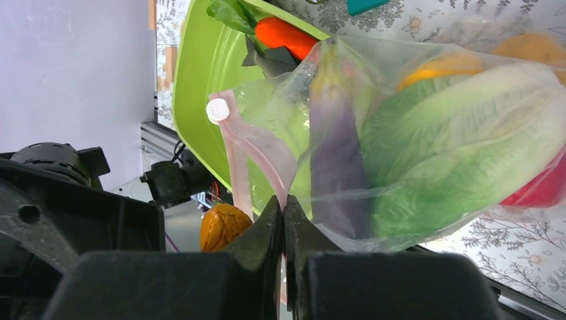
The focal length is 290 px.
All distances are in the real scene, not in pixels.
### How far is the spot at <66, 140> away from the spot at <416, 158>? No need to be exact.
Just about 767 millimeters.

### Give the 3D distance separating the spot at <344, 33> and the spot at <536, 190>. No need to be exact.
Around 284 millimeters, point to point.

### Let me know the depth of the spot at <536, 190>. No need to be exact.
It's 268 millimeters away.

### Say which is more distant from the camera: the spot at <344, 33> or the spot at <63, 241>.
The spot at <344, 33> lies farther out.

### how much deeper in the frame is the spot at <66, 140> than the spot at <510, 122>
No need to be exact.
The spot at <66, 140> sits 455 millimeters further back.

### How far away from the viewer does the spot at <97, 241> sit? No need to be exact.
About 147 millimeters from the camera.

